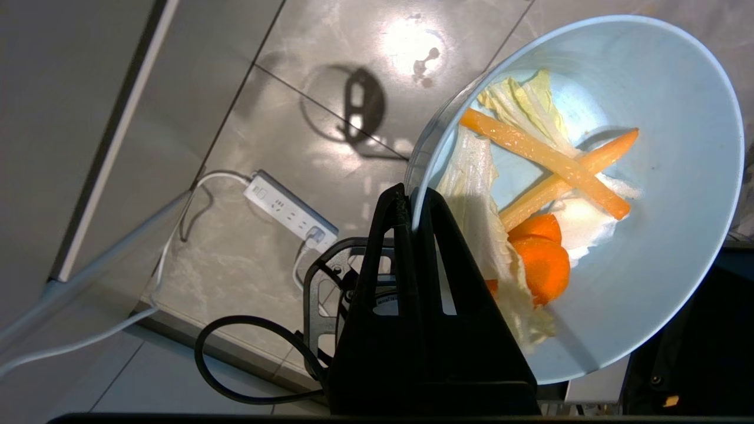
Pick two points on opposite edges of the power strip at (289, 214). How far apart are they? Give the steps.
Real size ≈ 6.2 cm
Endpoints: (282, 224), (301, 200)
Apparent size = sqrt((301 - 282)^2 + (224 - 200)^2) = 31 px
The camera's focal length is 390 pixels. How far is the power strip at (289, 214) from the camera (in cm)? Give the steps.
Distance = focal length * real size / apparent size = 390 * 6.2 / 31 = 78.0 cm
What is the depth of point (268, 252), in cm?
86.2
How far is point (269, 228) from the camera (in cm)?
83.8
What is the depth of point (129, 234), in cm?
51.5
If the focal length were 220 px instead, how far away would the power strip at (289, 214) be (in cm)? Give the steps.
Distance = focal length * real size / apparent size = 220 * 6.2 / 31 = 44.0 cm
